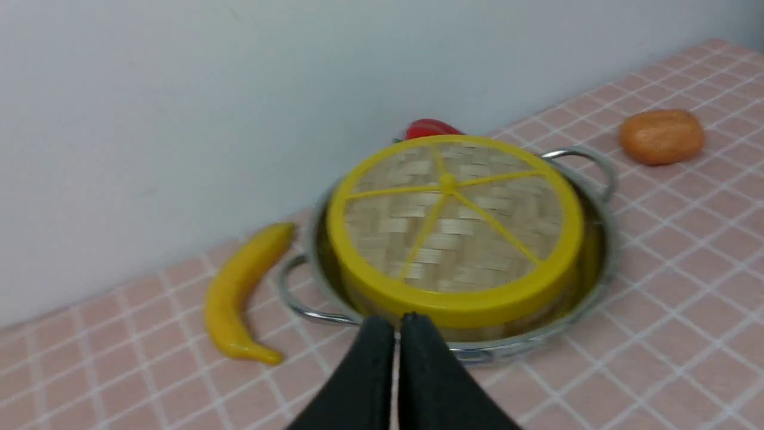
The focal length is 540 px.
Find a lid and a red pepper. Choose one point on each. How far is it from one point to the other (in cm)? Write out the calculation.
Lid: pixel (457, 218), depth ≈ 43.1 cm
Red pepper: pixel (425, 127), depth ≈ 60.7 cm
Difference across the image ≈ 10.5 cm
Depth difference = 60.7 − 43.1 = 17.6 cm
Total distance = √(difference across the image² + depth difference²) = √(10.5² + 17.6²) = 20.5 cm
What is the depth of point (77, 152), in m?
0.501
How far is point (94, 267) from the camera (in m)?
0.570
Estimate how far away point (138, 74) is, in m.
0.490
